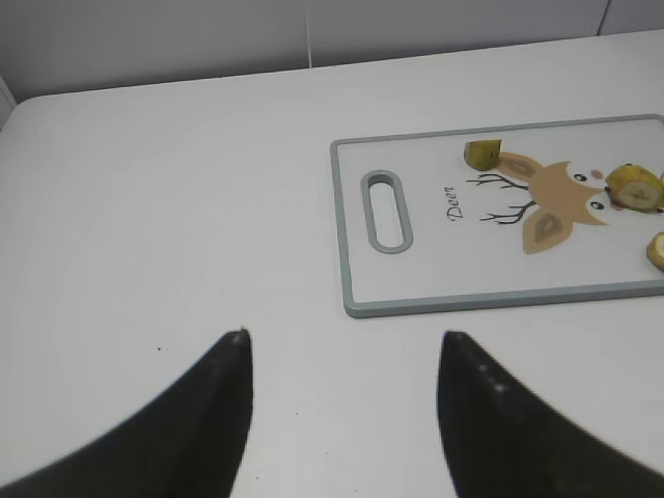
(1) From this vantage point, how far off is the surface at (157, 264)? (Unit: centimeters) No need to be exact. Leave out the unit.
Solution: 47
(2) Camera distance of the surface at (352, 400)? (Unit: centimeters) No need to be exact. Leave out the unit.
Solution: 37
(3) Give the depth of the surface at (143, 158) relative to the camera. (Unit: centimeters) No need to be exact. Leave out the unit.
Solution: 58
